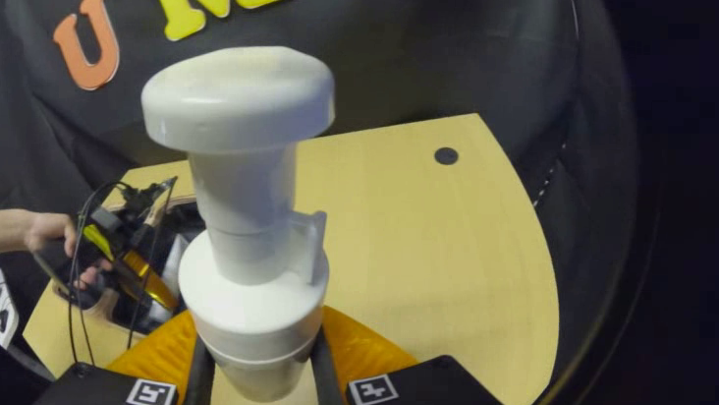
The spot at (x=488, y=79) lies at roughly 74 cm from the camera.
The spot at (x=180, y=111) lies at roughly 4 cm from the camera.
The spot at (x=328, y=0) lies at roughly 57 cm from the camera.
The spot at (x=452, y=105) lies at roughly 80 cm from the camera.
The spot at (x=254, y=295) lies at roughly 8 cm from the camera.
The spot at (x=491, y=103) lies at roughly 80 cm from the camera.
